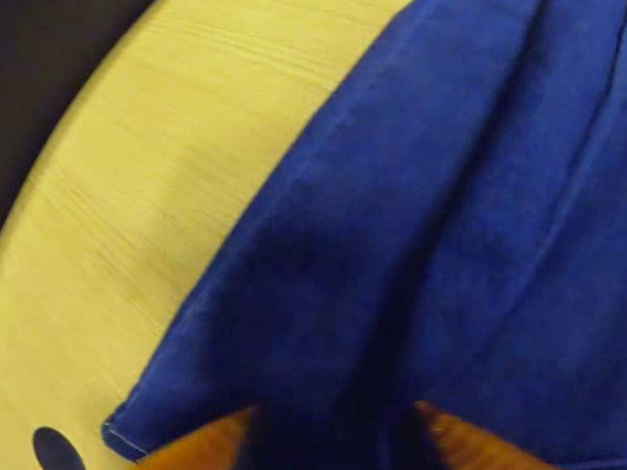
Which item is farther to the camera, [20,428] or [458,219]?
[20,428]

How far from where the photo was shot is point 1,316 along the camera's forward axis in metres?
0.207

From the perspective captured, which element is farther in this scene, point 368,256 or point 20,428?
point 20,428

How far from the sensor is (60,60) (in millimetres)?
176

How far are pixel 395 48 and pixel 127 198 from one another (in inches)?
5.88

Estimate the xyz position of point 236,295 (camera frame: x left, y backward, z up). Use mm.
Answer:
(31, -165, -27)

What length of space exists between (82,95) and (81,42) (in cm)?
4.0

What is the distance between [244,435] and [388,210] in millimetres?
103

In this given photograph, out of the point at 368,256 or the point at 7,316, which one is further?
the point at 7,316

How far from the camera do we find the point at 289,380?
0.153 meters

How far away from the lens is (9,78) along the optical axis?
15.1 centimetres

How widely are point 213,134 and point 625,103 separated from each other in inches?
7.29

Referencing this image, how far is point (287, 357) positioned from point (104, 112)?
0.173 m

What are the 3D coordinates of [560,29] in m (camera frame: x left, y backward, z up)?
(-0.110, -0.146, 0.105)

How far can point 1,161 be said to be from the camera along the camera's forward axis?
0.182 metres

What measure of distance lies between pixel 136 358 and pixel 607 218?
0.704 ft

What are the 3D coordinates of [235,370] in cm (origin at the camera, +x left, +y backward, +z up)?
(3.2, -16.0, -6.2)

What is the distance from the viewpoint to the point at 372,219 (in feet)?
0.514

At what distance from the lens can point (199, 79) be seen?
0.193 meters

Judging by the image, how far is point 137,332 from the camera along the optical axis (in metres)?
0.182

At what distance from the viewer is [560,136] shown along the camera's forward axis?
0.141m
